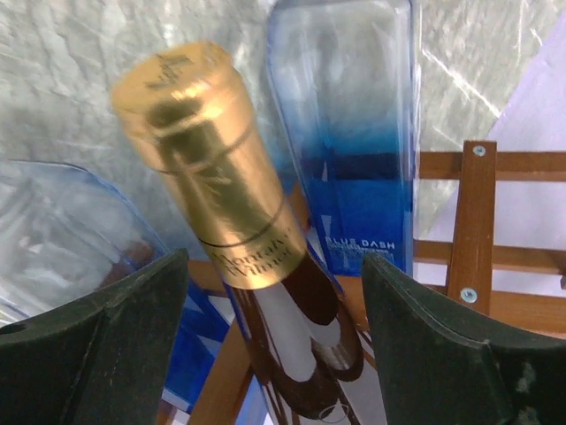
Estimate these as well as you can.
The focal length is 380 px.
* **pixel <538, 123> behind pixel <19, 190> (depth):** 8.6in
* **pixel <246, 387> behind pixel <18, 199> (depth):** 2.2in
* **pixel <564, 129> behind pixel <99, 361> (depth):** 10.0in
